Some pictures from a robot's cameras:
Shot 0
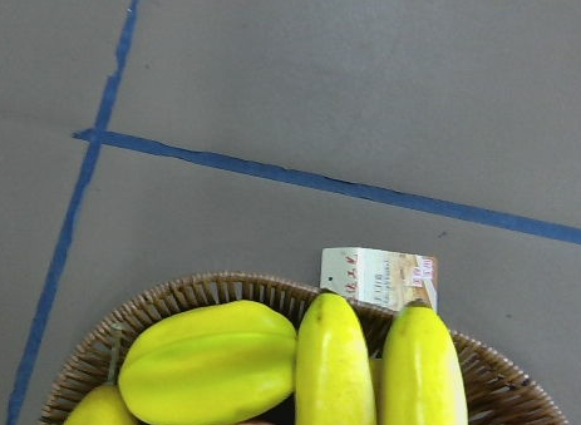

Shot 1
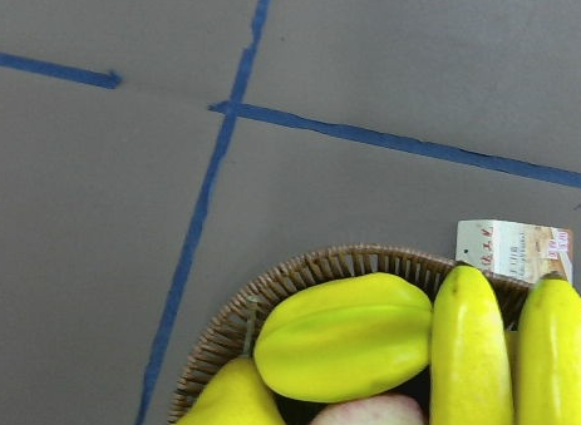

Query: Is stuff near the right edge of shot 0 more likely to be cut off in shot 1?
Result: Yes
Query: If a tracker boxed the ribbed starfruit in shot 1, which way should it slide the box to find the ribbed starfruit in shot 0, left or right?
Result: Left
